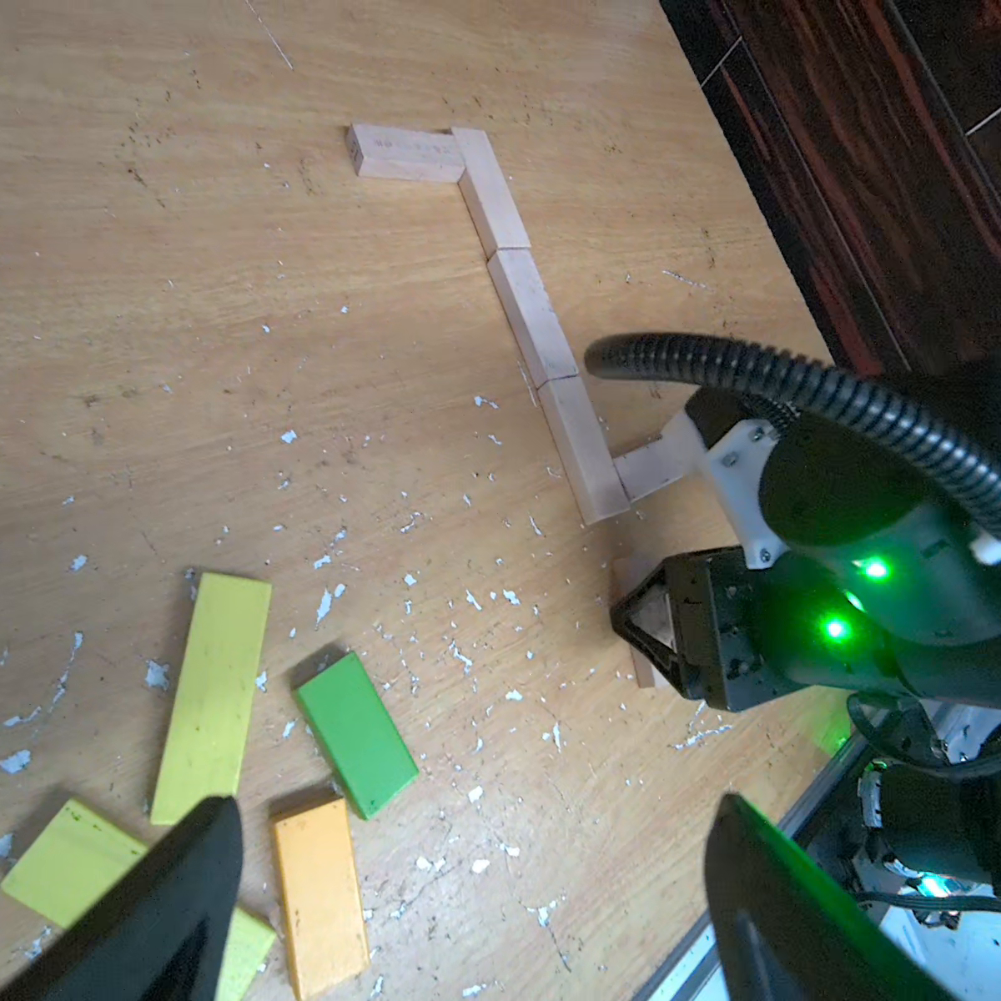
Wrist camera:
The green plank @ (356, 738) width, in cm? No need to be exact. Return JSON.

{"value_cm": 3}

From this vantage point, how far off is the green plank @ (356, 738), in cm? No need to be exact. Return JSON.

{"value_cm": 24}

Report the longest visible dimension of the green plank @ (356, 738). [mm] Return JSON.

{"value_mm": 62}

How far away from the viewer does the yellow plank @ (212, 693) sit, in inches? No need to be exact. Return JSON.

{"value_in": 9}

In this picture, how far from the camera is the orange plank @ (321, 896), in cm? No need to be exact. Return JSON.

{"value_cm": 22}

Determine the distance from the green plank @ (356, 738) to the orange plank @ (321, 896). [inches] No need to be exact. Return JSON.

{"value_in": 2}

